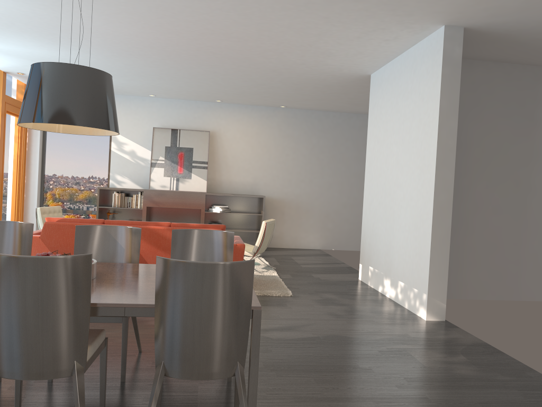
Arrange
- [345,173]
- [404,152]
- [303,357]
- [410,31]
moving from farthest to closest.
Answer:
[345,173] → [404,152] → [410,31] → [303,357]

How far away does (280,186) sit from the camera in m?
10.6

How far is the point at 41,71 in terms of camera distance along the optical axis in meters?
2.60

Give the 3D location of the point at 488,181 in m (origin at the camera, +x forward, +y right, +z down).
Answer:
(6.21, 2.88, -0.24)

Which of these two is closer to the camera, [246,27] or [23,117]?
[23,117]

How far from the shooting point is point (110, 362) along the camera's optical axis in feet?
11.1

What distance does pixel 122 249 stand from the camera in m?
3.59

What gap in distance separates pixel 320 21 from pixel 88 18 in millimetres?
2650

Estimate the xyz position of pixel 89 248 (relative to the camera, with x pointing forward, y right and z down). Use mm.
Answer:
(3535, -1365, 368)

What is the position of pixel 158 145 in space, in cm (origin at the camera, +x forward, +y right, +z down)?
(999, -239, -115)

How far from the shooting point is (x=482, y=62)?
6149 mm

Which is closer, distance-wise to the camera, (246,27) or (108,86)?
(108,86)

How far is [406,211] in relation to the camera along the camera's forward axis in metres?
5.67

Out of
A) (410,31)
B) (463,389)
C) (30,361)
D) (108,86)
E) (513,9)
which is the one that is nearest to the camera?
(30,361)

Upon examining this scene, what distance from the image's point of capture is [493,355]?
4.02 metres

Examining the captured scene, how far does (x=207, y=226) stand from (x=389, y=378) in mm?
2945

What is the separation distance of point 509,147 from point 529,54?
118cm

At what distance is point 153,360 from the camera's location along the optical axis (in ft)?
11.4

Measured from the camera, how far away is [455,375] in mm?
3501

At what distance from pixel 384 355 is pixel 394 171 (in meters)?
2.87

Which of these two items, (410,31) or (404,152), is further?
(404,152)

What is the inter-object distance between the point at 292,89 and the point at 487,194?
3900 millimetres

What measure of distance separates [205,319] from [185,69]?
6.05 metres
